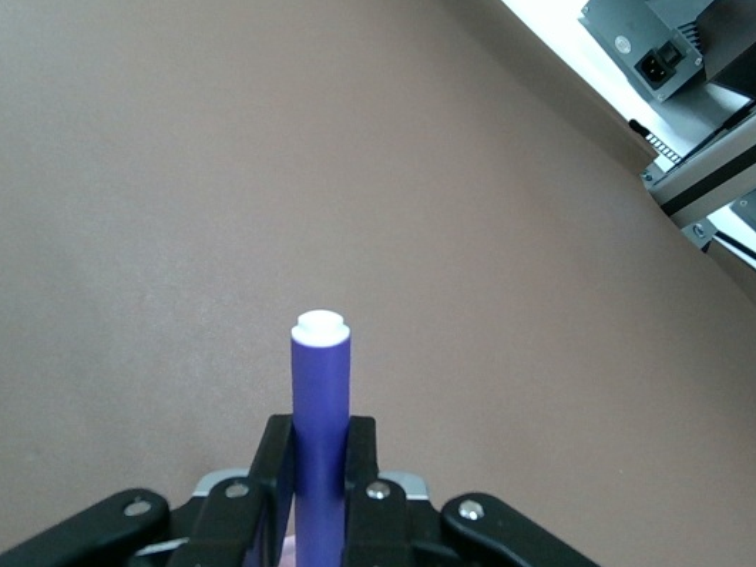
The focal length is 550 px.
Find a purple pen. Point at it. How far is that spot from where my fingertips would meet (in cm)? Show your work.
Where the fingertips would meet: pixel (320, 451), depth: about 16.4 cm
Purple pen: pixel (319, 416), depth: about 14.4 cm
Ahead = object depth - fingertip depth = 14.4 - 16.4 = -2.0 cm
Right of the fingertips: about 0.1 cm
Down from the fingertips: about -1.7 cm
Straight-line distance = sqrt(ahead^2 + right^2 + down^2) = sqrt((-2.0)^2 + 0.1^2 + (-1.7)^2) = 2.6 cm
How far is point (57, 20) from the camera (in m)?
0.354
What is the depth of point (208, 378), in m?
0.282
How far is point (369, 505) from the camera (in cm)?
11.3
